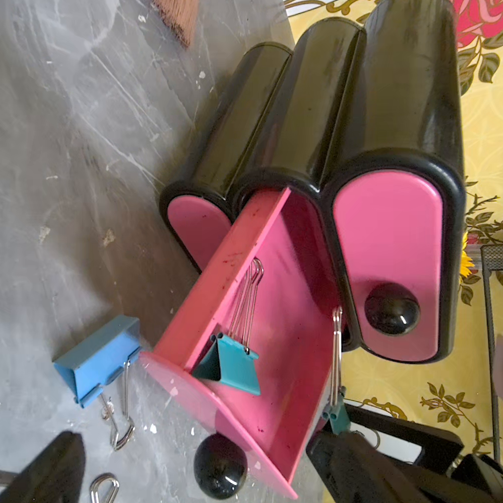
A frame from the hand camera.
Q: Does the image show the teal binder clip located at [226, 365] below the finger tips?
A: No.
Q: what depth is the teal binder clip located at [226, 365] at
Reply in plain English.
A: The distance from the camera to the teal binder clip located at [226, 365] is 7.4 inches.
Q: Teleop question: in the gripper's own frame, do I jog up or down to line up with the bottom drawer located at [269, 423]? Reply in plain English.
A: To aim directly at the bottom drawer located at [269, 423], the end effector must shift, in its own frame, down.
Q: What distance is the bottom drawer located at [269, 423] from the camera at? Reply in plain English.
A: The estimated depth of the bottom drawer from the camera is 10.0 inches.
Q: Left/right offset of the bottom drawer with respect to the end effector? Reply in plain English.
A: Laterally, the bottom drawer lies away from the gripper tips by 2.0 inches right.
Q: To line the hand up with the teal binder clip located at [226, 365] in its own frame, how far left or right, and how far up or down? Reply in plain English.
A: The in-plane displacement from the gripper axis to the teal binder clip located at [226, 365] amounts to 0.5 inches right and 1.8 inches down.
